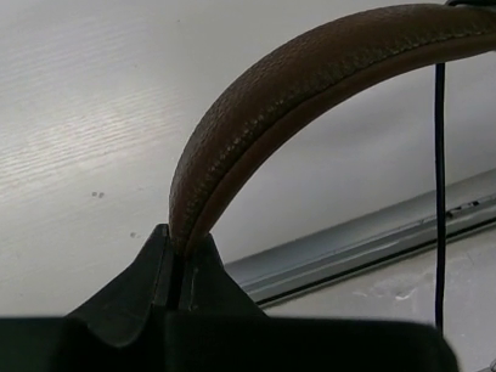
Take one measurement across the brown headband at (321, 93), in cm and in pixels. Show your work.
Actual size ≈ 7.9 cm
Endpoints: (170, 192), (455, 7)
Size in the image = √((455 − 170)² + (192 − 7)²) = 340 px
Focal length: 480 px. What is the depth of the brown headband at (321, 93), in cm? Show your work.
Distance from the camera = focal length × actual size / size in the image = 480 × 7.9 / 340 = 11.2 cm
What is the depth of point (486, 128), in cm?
37.1
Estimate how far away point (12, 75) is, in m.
0.36
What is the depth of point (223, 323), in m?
0.03
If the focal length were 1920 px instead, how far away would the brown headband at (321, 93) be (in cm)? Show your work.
Distance from the camera = focal length × actual size / size in the image = 1920 × 7.9 / 340 = 44.6 cm
